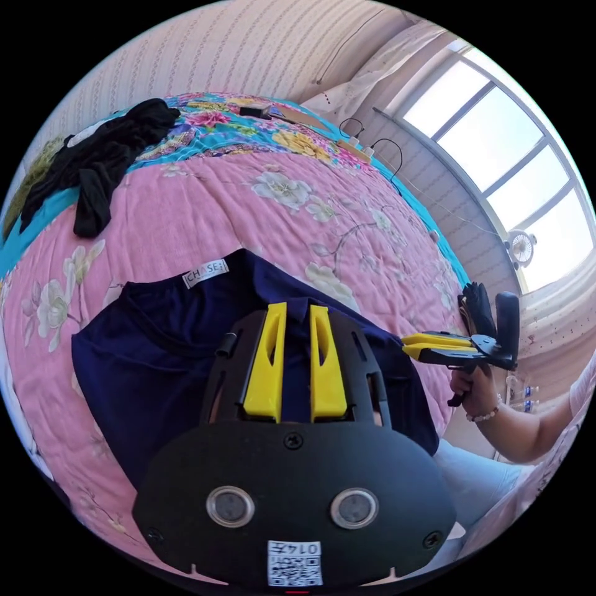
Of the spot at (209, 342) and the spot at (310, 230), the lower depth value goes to the spot at (209, 342).
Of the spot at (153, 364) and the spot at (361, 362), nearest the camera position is the spot at (361, 362).
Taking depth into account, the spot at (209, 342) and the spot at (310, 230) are 24.0 centimetres apart.
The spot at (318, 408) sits 6.0 centimetres from the camera.
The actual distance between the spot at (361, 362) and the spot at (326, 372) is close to 1.9 centimetres.
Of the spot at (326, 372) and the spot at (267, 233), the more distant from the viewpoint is the spot at (267, 233).
